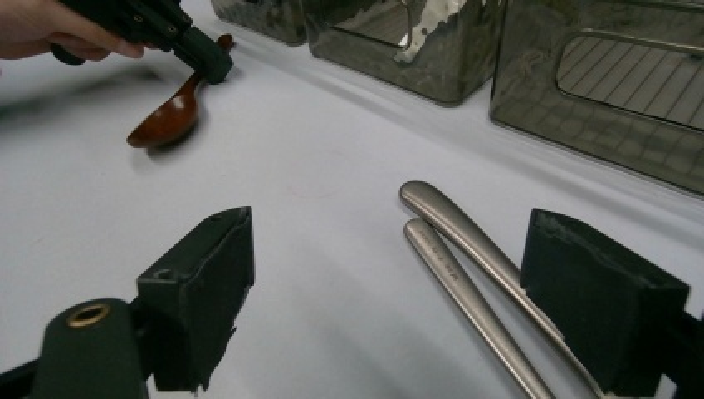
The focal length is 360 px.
### Is the surface at (573, 138) at less than 7.8 centimetres from the camera? True or false?
False.

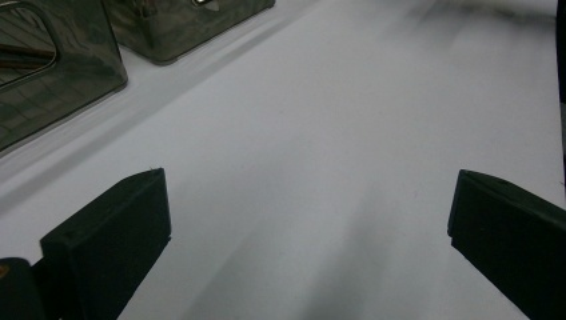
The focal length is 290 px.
### Is the surface at (179, 294) at less than 26 centimetres from the camera? True or false?
True.

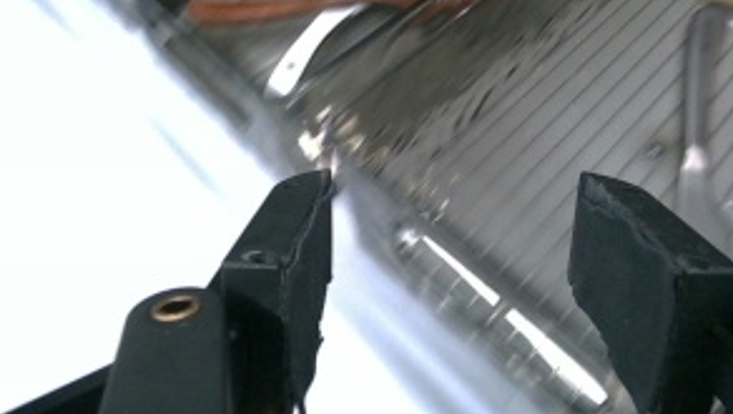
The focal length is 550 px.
### Is the surface at (116, 146) at less than 60 centimetres from the camera? True or false?
True.

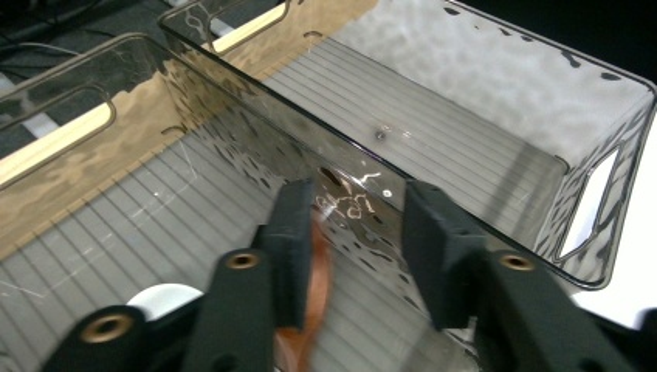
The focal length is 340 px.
### Is the surface at (313, 68) at less than 40 centimetres from the camera? True or false?
True.

